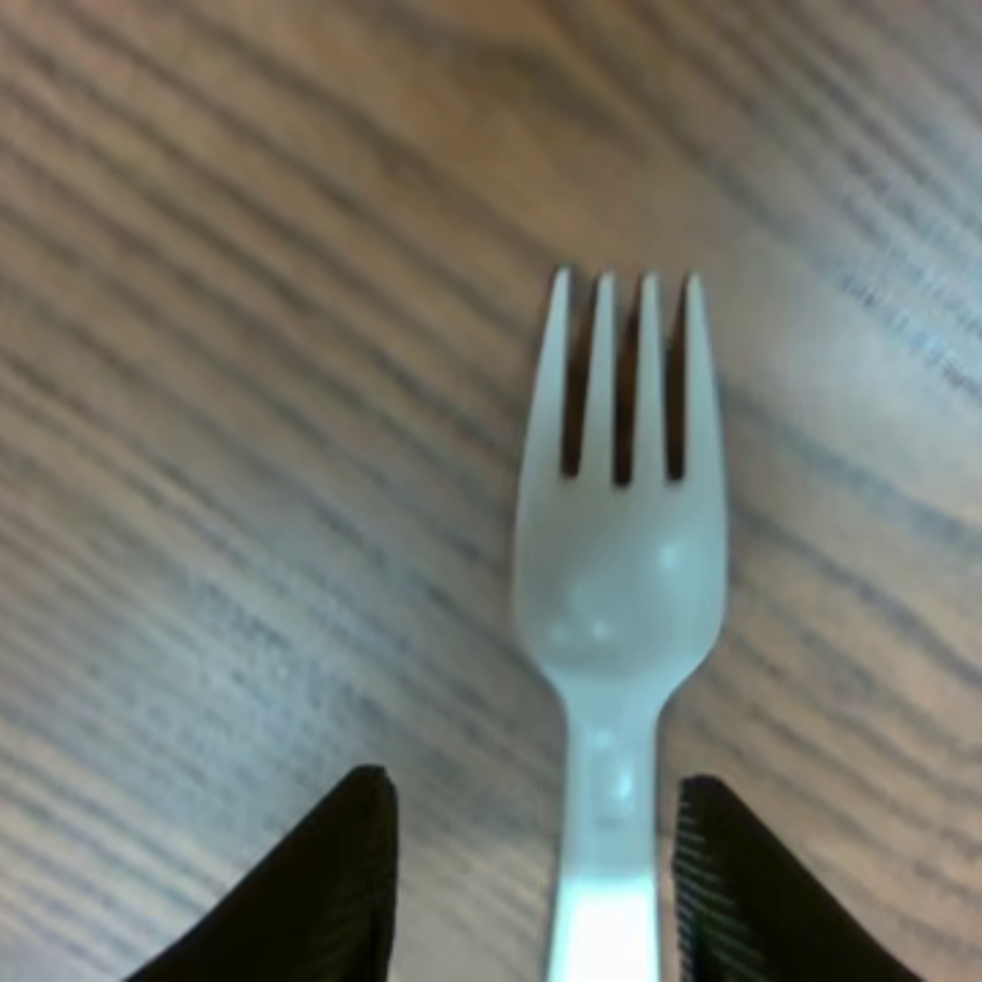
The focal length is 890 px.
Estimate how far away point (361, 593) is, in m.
0.124
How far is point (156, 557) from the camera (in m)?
0.125
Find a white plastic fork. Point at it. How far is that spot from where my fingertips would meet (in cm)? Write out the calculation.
Where the fingertips would meet: at (532, 807), depth ≈ 9.5 cm
White plastic fork: at (620, 546), depth ≈ 11.5 cm
Ahead = object depth - fingertip depth = 11.5 - 9.5 = 2.0 cm
Right of the fingertips ≈ 1.1 cm
Down from the fingertips ≈ -2.7 cm
Total distance = √(ahead² + right² + down²) = √(2.0² + 1.1² + (-2.7)²) = 3.5 cm
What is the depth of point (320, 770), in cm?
13.5
